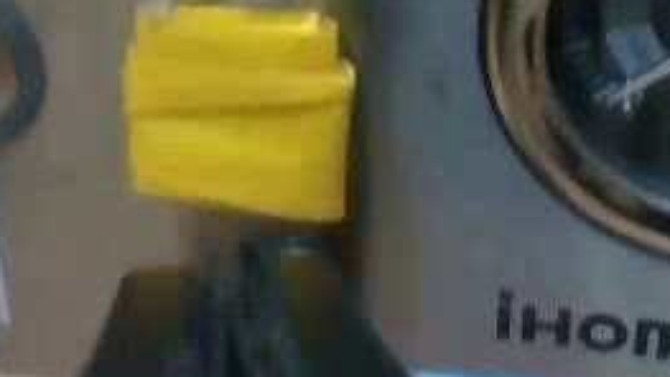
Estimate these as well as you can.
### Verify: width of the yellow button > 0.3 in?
Yes

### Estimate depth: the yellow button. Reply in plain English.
Depth: 5.4 in.

